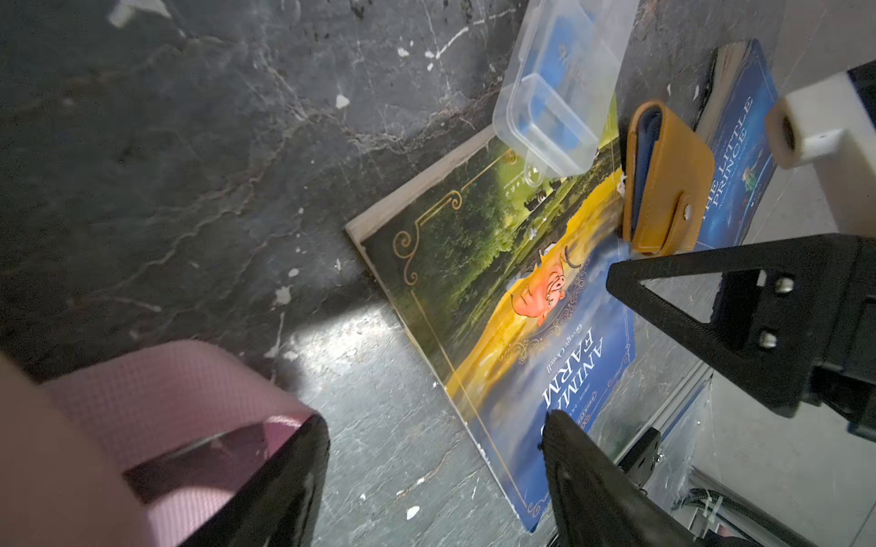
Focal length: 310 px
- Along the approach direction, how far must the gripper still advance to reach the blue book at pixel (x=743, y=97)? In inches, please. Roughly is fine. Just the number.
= 8
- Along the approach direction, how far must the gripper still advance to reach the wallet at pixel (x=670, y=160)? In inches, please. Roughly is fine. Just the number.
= 5
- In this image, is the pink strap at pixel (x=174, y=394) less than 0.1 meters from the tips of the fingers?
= Yes
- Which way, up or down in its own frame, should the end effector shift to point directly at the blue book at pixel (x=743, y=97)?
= up
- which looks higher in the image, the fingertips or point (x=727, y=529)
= The fingertips
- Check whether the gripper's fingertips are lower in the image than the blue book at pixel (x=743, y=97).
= Yes
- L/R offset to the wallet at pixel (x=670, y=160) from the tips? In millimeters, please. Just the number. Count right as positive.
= 137
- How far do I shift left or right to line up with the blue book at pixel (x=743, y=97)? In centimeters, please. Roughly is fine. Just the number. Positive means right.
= 25
